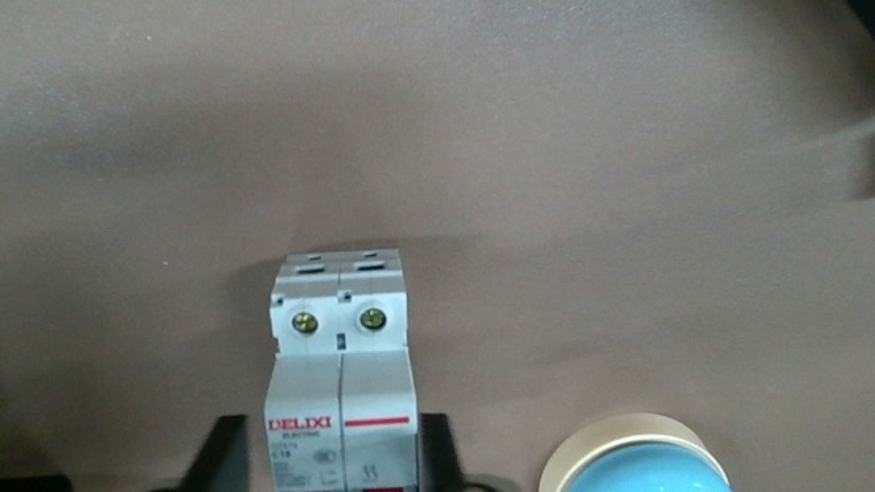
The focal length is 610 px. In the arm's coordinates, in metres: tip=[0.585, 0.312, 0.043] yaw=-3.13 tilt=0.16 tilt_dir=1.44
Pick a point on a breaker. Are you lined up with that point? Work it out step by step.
Breaker: at (342, 402)
Going straight down, the gripper lands at: (332, 445)
Error right in the image ≈ 0.004 m
Error up in the image ≈ 0.022 m
Image right, in the arm's axes = (cos(yaw), sin(yaw)) = (cos(-3.13), sin(-3.13)) = (-1.000, -0.012)
Image up, in the arm's axes = (-sin(yaw), cos(yaw)) = (0.012, -1.000)
Move = error right × image right + error up × image up = 0.004 × (-1.000, -0.012) + 0.022 × (0.012, -1.000) = (-0.004, -0.022) m
Goal = tip + move = (0.585, 0.312) + (-0.004, -0.022) = (0.581, 0.290) m
Distance to move = √((-0.004)² + (-0.022)²) = 0.022 m
Lined up (within 0.02 m)? 0.022 ≥ 0.02, so no
